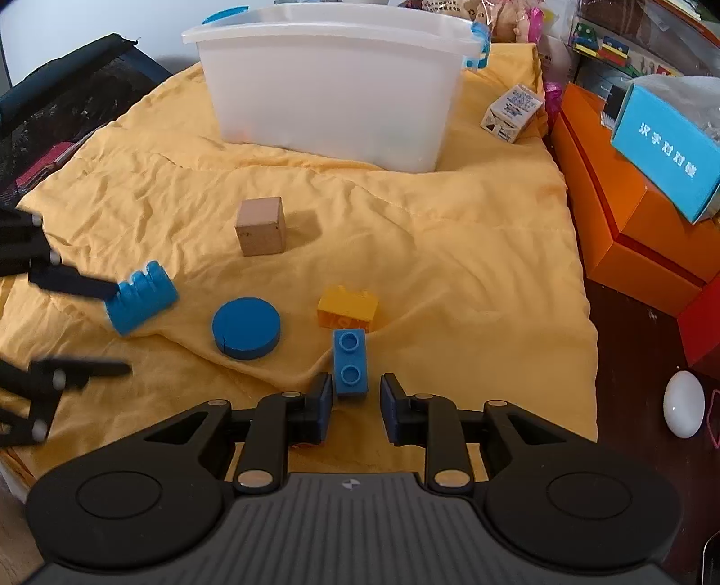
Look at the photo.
The camera depth at the yellow cloth at (450, 234) is 0.236 m.
The z-distance from the camera to the small blue brick at (350, 362) is 0.146 m.
Between point (461, 186) and the wooden cube at (261, 226), the one closer to the camera is the wooden cube at (261, 226).
The depth of the white bin at (333, 85) is 0.231 m.
Between point (126, 125) and point (595, 180), the one lying at greater depth is point (126, 125).
The camera depth at point (551, 275) is 0.219 m.
In this image, the depth of point (257, 178) is roughly 0.268 m.
The estimated distance from the wooden cube at (261, 226) to the yellow cloth at (450, 234) is 0.133 m.
